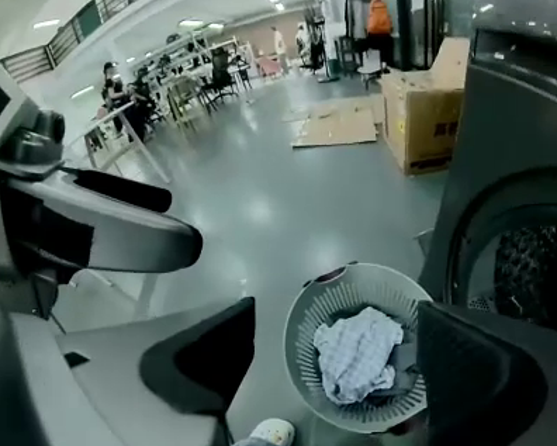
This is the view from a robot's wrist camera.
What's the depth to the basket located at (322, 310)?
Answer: 56 centimeters, roughly.
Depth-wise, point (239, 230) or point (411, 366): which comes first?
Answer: Point (411, 366) is in front.
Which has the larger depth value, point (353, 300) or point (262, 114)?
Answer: Point (262, 114) is more distant.
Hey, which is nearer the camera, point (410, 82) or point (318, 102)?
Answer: That's point (410, 82).
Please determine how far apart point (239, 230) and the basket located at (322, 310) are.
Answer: About 70 centimeters apart.
